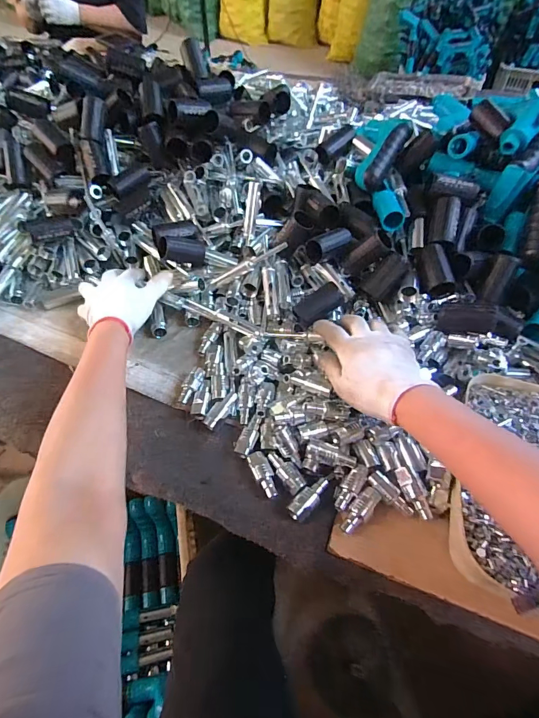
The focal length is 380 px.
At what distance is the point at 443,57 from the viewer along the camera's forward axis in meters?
1.851

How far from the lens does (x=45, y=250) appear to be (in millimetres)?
577

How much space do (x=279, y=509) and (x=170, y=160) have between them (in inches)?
21.79

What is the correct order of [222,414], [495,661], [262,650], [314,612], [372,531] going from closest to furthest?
[372,531]
[222,414]
[262,650]
[495,661]
[314,612]

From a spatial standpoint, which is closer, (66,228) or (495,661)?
(66,228)

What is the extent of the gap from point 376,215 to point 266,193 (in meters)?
0.174

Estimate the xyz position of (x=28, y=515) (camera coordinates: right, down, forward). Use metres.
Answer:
(-0.182, 0.118, 0.270)

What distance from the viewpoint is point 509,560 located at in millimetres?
317

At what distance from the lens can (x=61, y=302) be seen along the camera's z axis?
0.572 metres

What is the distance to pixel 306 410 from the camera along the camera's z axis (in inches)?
16.37

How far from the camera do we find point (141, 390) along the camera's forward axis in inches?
18.91

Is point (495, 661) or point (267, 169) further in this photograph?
point (495, 661)

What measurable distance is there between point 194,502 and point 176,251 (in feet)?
1.107

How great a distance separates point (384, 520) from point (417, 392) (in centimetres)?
14.2

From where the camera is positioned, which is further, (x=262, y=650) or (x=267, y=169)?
(x=267, y=169)

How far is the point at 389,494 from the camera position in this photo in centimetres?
38.6

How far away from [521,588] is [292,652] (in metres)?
0.719

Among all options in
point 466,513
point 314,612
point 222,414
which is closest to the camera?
point 466,513

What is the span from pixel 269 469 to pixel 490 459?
0.680ft

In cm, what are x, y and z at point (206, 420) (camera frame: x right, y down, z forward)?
(-7.6, 7.4, 44.3)

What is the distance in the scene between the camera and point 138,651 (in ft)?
2.143

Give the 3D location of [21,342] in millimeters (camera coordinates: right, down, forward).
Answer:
(-362, -23, 531)

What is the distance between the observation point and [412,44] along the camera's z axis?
1902 mm
